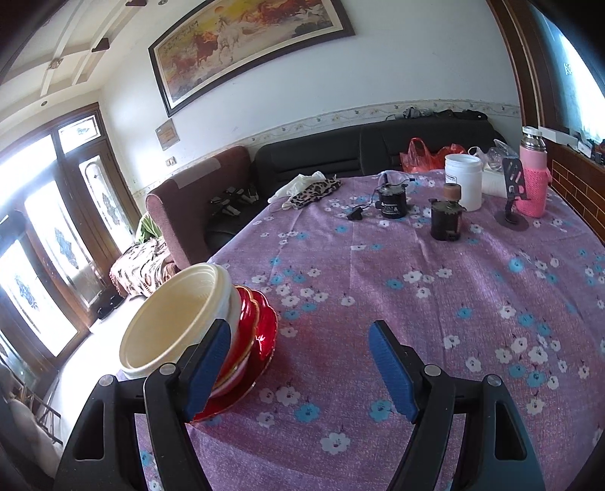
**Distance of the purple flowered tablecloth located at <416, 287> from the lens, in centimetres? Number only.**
28.3

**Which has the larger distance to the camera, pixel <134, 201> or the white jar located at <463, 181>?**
pixel <134, 201>

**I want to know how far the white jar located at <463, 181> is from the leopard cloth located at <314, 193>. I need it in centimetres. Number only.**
39.8

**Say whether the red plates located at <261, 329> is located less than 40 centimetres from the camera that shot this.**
Yes.

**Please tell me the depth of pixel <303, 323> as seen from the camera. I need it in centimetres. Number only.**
29.5

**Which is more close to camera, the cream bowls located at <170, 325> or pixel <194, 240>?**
cream bowls located at <170, 325>

